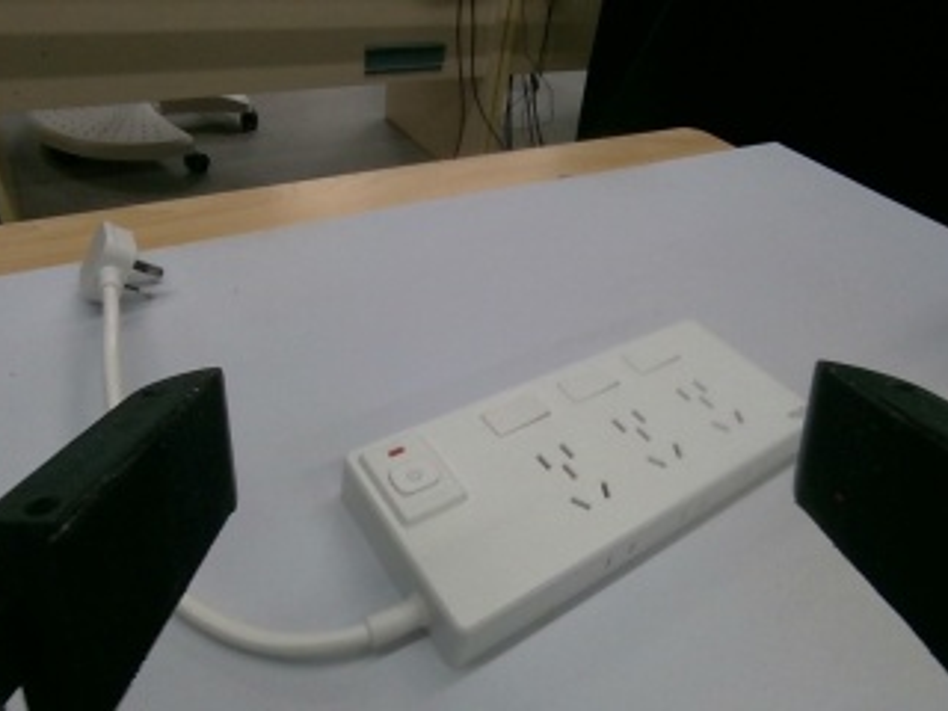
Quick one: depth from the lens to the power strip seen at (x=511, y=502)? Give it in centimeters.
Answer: Its depth is about 24.7 cm.
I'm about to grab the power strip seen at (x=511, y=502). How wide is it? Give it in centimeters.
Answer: That'd be about 8.8 cm.
